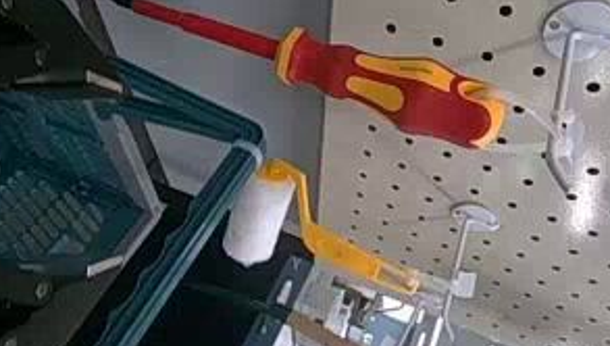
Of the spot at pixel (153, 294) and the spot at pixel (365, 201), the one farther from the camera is the spot at pixel (365, 201).
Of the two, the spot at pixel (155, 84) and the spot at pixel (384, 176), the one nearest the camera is the spot at pixel (155, 84).
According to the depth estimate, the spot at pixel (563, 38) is 9.0 inches from the camera.
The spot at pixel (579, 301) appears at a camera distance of 15.1 inches.
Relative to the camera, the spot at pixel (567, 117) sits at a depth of 7.4 inches.
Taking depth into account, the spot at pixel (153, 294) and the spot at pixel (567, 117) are 7.4 inches apart.
